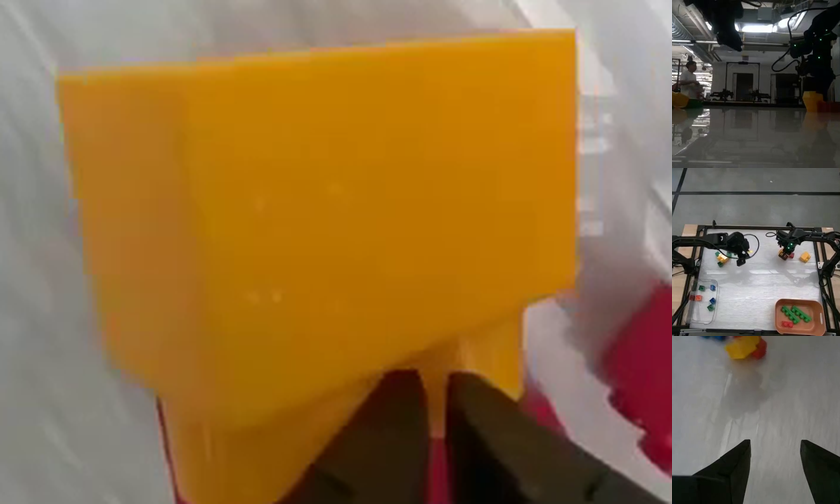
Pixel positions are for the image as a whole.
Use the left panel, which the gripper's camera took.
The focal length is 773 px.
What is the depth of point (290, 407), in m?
0.091
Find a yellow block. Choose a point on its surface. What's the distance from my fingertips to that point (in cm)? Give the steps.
Where the fingertips would meet: pixel (420, 413), depth ≈ 10.9 cm
Yellow block: pixel (327, 213), depth ≈ 8.9 cm
Ahead = object depth − fingertip depth = 8.9 − 10.9 = -2.0 cm
Right of the fingertips ≈ -1.3 cm
Down from the fingertips ≈ -2.6 cm
Distance = √(ahead² + right² + down²) = √((-2.0)² + (-1.3)² + (-2.6)²) = 3.5 cm
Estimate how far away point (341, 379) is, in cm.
9.3
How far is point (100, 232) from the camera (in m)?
0.099
